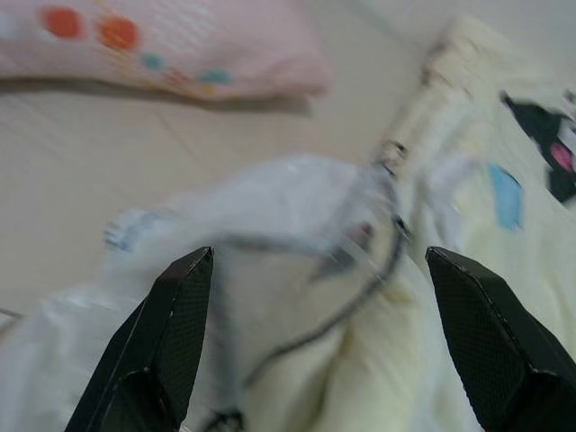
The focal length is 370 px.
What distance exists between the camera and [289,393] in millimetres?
290

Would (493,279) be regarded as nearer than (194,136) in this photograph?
Yes

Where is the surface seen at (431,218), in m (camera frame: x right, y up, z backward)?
(0.139, -0.008, -0.354)

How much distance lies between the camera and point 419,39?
2.507 feet

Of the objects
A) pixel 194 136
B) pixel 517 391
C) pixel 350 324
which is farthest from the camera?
pixel 194 136

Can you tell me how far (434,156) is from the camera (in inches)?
17.05

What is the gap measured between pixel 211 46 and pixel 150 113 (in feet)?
0.373

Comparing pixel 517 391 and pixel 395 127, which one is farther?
pixel 395 127

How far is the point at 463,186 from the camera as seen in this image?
36.2 centimetres

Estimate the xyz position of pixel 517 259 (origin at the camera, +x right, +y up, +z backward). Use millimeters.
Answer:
(244, -53, -387)

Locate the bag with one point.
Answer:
(269, 208)

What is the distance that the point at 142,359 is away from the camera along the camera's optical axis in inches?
2.68

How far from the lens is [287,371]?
0.305 metres

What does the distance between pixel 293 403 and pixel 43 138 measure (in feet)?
1.170

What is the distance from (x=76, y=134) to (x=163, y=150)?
9.0 centimetres

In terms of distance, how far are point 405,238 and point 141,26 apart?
32.2 cm

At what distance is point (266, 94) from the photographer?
429 millimetres

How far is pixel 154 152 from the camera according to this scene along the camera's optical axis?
1.335 ft
